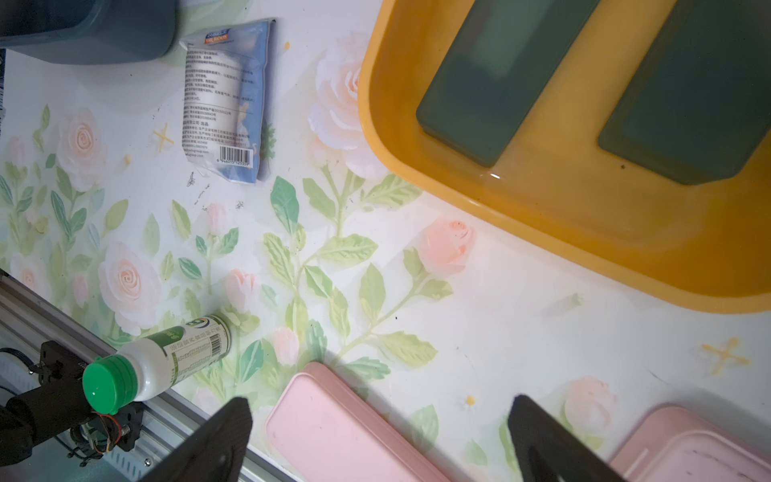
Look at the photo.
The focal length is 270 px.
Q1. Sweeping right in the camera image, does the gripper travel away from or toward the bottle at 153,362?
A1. away from

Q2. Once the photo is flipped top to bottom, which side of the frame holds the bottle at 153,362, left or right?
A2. left

